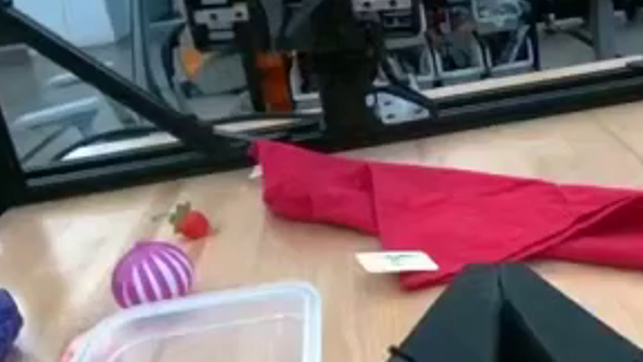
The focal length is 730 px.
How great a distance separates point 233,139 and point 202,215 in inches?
6.37

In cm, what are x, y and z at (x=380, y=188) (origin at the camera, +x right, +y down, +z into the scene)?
(4.9, 0.6, 57.5)

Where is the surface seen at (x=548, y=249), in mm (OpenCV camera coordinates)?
(150, 45, 462)

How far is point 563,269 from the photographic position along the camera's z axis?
0.449m

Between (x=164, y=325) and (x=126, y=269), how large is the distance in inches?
4.29

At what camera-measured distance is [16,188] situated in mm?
780

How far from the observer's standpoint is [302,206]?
58.9 cm

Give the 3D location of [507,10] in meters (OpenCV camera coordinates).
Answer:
(0.589, -0.538, 2.204)

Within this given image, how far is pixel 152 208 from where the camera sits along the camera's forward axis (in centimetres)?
70.5

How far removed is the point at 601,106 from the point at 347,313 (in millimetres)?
423

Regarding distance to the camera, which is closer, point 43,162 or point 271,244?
point 271,244

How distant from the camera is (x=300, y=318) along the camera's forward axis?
1.265 ft

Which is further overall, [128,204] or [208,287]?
[128,204]

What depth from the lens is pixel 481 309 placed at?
3.33 inches

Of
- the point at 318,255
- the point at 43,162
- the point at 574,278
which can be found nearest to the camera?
the point at 574,278

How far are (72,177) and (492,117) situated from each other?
0.439 metres

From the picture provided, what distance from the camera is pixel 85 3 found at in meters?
5.059

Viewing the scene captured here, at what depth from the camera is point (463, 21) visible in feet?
7.537

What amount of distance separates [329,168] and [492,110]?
0.629 ft

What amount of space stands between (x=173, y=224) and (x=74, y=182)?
8.10 inches

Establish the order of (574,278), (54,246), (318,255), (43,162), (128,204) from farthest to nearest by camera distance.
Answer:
(43,162) → (128,204) → (54,246) → (318,255) → (574,278)

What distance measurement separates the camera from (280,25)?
1.786ft

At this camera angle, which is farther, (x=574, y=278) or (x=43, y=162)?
(x=43, y=162)
